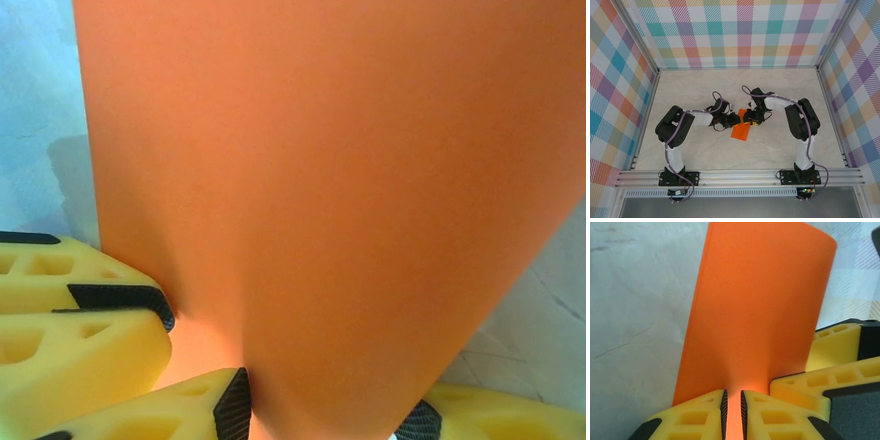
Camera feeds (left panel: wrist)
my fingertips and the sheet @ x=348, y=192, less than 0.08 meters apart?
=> yes
